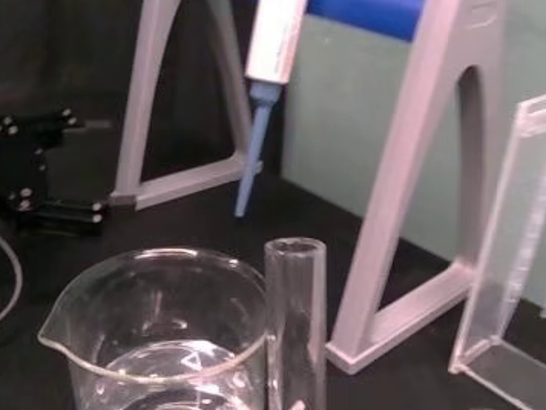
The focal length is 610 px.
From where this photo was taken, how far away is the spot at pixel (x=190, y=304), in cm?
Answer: 31.7
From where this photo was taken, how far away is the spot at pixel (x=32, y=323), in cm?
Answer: 43.2
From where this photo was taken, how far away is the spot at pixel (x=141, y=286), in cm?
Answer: 30.6
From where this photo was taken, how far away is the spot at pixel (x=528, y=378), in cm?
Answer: 38.5
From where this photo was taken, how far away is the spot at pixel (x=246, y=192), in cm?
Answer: 44.5
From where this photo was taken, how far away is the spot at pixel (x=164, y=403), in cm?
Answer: 23.2
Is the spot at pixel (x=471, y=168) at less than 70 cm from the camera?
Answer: Yes.
